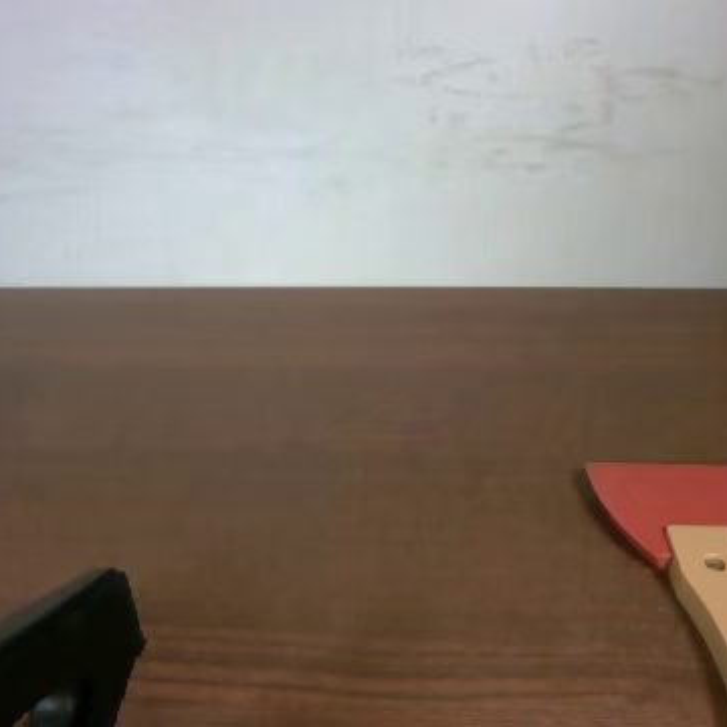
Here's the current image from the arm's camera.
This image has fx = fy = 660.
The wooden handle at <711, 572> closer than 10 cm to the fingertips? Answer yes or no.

no

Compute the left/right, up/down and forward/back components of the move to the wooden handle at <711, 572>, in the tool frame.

12.2 cm right / 14.0 cm down / 16.0 cm forward

